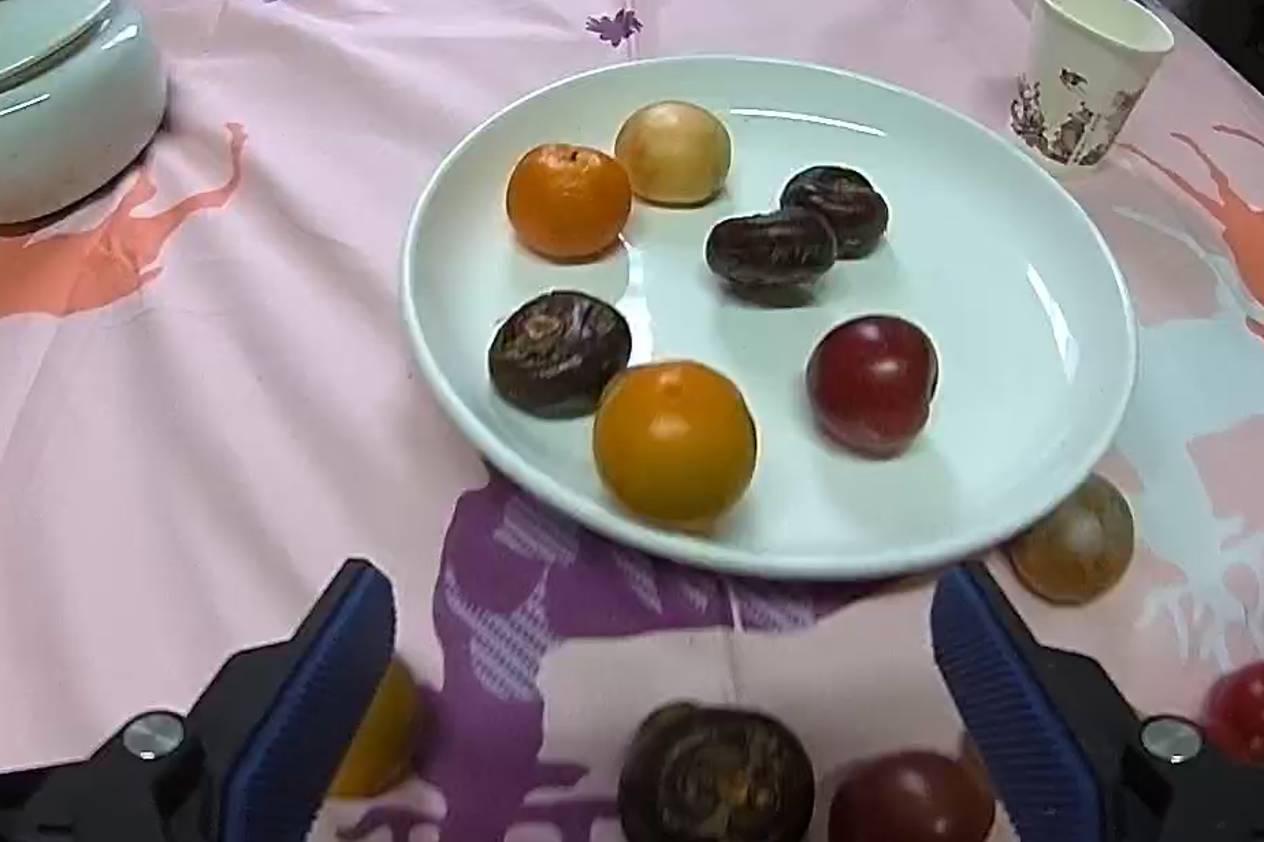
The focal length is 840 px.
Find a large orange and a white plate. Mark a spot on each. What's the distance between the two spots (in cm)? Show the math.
Large orange: at (676, 442), depth ≈ 18.7 cm
White plate: at (1073, 243), depth ≈ 29.8 cm
Difference across the image ≈ 16.9 cm
Depth difference = 29.8 - 18.7 = 11.1 cm
Straight-line distance = √(difference across the image² + depth difference²) = √(16.9² + 11.1²) = 20.2 cm
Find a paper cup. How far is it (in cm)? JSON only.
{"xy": [1089, 73], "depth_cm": 32.4}
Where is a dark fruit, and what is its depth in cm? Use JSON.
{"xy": [769, 254], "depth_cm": 27.9}
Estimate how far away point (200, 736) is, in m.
0.074
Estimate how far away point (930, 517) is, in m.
0.235
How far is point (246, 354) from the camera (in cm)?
27.1
